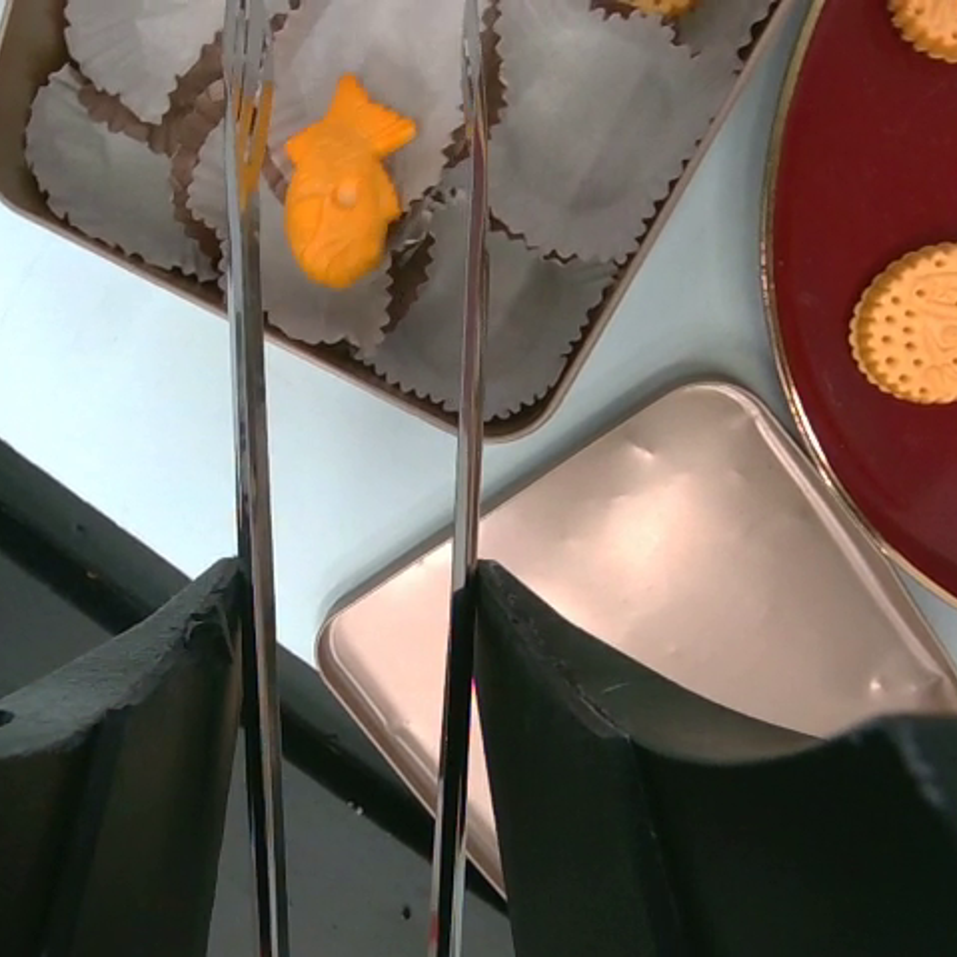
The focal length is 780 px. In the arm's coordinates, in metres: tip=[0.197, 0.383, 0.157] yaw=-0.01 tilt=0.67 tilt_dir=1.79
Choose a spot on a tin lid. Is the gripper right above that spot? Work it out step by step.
Tin lid: at (656, 562)
Where the gripper would land: (431, 443)
Offset right in the image ≈ 0.080 m
Offset up in the image ≈ -0.042 m
Image right, in the arm's axes = (cos(yaw), sin(yaw)) = (cos(-0.01), sin(-0.01)) = (1.000, -0.010)
Image up, in the arm's axes = (-sin(yaw), cos(yaw)) = (0.010, 1.000)
Move = offset right × image right + offset up × image up = 0.080 × (1.000, -0.010) + (-0.042) × (0.010, 1.000) = (0.080, -0.043) m
Goal = tip + move = (0.197, 0.383) + (0.080, -0.043) = (0.277, 0.340) m
Distance to move = √(0.080² + (-0.043)²) = 0.091 m
Lined up (within 0.02 m)? 0.091 ≥ 0.02, so no
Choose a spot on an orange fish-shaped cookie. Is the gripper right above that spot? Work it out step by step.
Orange fish-shaped cookie: at (340, 184)
Where the gripper would land: (431, 443)
Offset right in the image ≈ -0.025 m
Offset up in the image ≈ 0.084 m
Image right, in the arm's axes = (cos(yaw), sin(yaw)) = (cos(-0.01), sin(-0.01)) = (1.000, -0.010)
Image up, in the arm's axes = (-sin(yaw), cos(yaw)) = (0.010, 1.000)
Move = offset right × image right + offset up × image up = -0.025 × (1.000, -0.010) + 0.084 × (0.010, 1.000) = (-0.024, 0.084) m
Goal = tip + move = (0.197, 0.383) + (-0.024, 0.084) = (0.173, 0.467) m
Distance to move = √((-0.024)² + 0.084²) = 0.087 m
Lined up (within 0.02 m)? 0.087 ≥ 0.02, so no
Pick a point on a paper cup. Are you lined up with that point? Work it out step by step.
Paper cup: at (318, 300)
Where the gripper would land: (431, 443)
Offset right in the image ≈ -0.032 m
Offset up in the image ≈ 0.050 m
Image right, in the arm's axes = (cos(yaw), sin(yaw)) = (cos(-0.01), sin(-0.01)) = (1.000, -0.010)
Image up, in the arm's axes = (-sin(yaw), cos(yaw)) = (0.010, 1.000)
Move = offset right × image right + offset up × image up = -0.032 × (1.000, -0.010) + 0.050 × (0.010, 1.000) = (-0.032, 0.050) m
Goal = tip + move = (0.197, 0.383) + (-0.032, 0.050) = (0.165, 0.433) m
Distance to move = √((-0.032)² + 0.050²) = 0.059 m
Lined up (within 0.02 m)? 0.059 ≥ 0.02, so no
